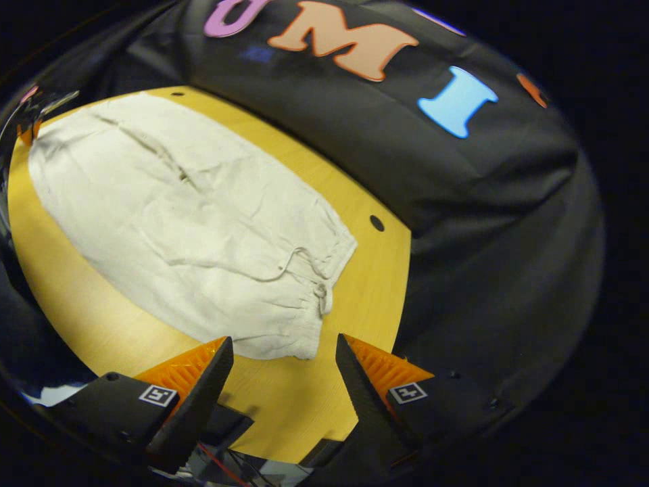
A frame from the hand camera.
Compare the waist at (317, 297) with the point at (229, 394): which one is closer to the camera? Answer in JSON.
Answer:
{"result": "point at (229, 394)"}
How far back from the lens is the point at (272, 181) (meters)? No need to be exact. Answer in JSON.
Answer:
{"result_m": 0.40}
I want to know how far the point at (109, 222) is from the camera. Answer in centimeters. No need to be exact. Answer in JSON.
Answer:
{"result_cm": 17}
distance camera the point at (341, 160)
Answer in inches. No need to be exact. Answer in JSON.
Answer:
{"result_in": 26}
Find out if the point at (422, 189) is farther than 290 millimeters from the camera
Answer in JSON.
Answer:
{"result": true}
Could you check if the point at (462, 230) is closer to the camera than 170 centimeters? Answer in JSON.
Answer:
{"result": true}
